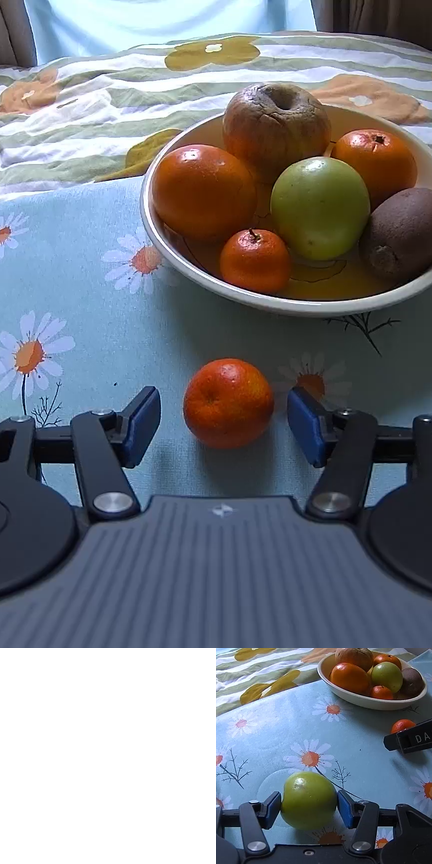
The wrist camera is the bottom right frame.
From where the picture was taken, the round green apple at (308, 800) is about 13 centimetres away.
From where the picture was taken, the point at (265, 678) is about 67 centimetres away.
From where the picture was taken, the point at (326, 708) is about 27 centimetres away.
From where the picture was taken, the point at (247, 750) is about 22 centimetres away.
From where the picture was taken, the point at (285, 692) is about 30 centimetres away.
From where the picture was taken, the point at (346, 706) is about 27 centimetres away.
